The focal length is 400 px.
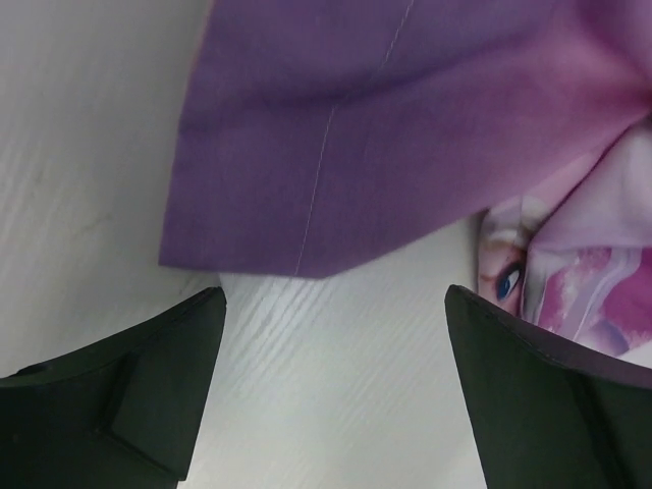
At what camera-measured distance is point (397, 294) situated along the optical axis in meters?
0.17

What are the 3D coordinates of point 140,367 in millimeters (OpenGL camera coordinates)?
(-42, -27, -86)

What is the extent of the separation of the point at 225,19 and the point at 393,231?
93 millimetres

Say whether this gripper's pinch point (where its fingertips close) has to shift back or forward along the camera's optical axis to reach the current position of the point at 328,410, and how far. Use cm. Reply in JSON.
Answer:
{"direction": "forward", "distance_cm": 3.6}

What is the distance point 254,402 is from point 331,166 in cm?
10.6

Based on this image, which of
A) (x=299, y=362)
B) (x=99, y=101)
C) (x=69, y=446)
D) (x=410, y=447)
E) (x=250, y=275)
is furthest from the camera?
(x=410, y=447)

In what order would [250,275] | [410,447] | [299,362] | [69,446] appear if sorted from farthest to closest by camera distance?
[410,447] > [299,362] > [250,275] > [69,446]

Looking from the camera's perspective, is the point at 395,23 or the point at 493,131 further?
the point at 493,131

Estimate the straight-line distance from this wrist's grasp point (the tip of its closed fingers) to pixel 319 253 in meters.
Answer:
0.02

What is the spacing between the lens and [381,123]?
141 mm

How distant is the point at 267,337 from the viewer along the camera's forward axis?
161 millimetres

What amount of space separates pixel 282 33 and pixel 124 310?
4.21 inches

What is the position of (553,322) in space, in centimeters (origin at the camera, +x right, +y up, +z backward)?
(11.6, -4.0, -20.7)

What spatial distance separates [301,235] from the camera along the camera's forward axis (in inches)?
5.79

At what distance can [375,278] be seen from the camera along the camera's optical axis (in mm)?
165

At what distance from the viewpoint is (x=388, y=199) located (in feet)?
0.50

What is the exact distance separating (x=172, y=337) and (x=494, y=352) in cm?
8.4

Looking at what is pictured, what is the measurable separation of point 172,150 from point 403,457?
0.19m

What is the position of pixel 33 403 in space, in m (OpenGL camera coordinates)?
(-0.043, -0.023, -0.057)

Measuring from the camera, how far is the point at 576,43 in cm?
15.0

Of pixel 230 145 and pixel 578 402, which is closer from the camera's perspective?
pixel 578 402

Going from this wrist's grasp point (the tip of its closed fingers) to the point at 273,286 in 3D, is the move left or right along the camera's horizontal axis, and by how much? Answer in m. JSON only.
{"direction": "left", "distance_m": 0.023}

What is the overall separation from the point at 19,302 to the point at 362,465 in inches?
6.70

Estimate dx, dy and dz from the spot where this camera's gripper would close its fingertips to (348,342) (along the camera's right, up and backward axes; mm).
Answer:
(7, -23, -25)

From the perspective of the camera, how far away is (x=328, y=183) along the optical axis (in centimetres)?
14.2

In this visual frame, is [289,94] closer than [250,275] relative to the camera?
Yes

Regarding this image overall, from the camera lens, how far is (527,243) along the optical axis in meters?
0.18
